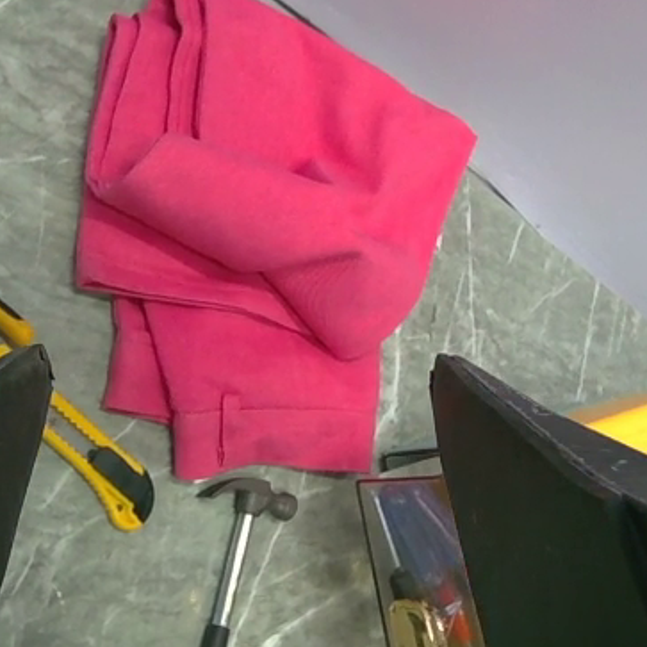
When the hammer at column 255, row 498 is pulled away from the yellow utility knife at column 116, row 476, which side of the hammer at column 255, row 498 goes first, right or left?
Right
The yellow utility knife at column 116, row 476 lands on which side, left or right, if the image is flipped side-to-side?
Right
